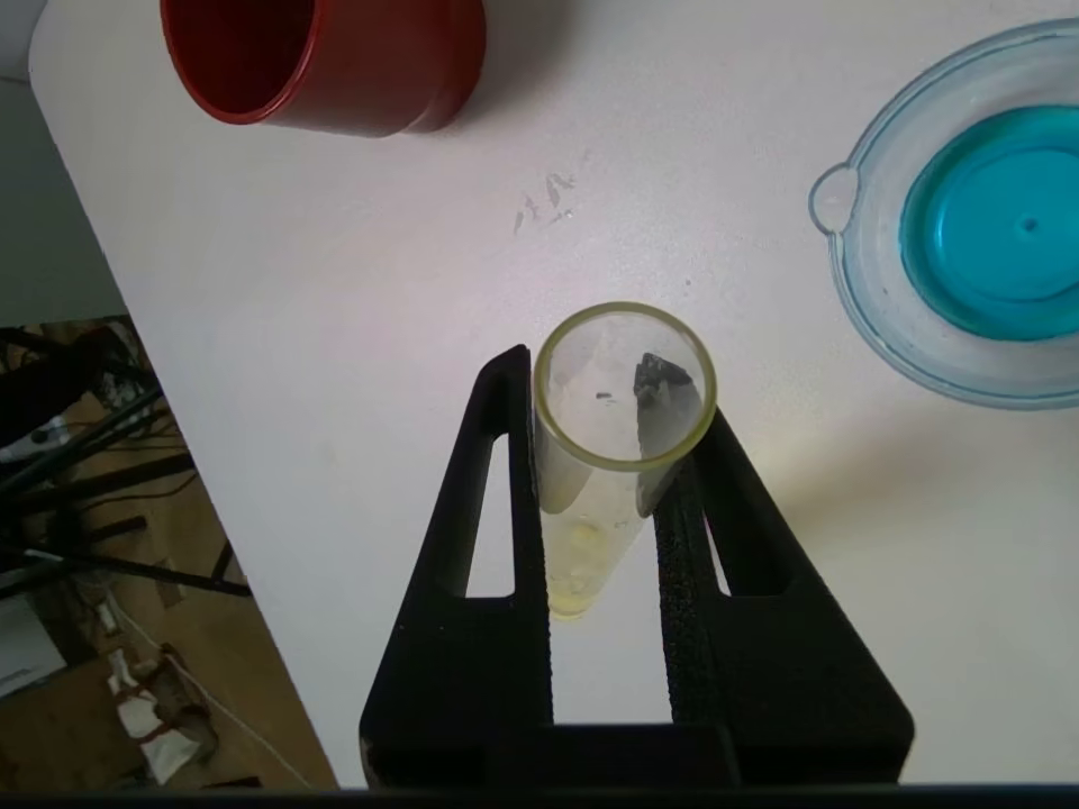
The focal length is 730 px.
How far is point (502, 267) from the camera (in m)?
0.303
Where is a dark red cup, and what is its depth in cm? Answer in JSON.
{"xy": [323, 56], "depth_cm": 22.0}
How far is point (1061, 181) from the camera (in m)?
0.197
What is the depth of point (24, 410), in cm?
171.2
